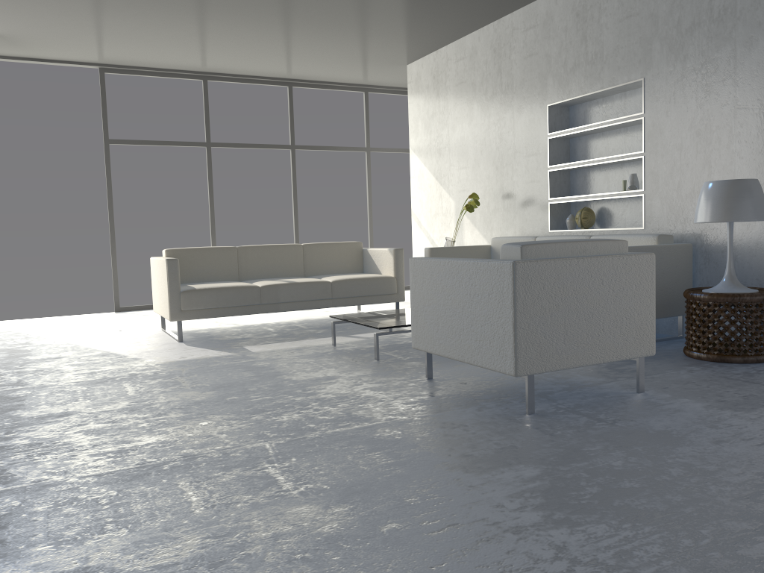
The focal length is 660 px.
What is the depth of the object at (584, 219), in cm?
502.3
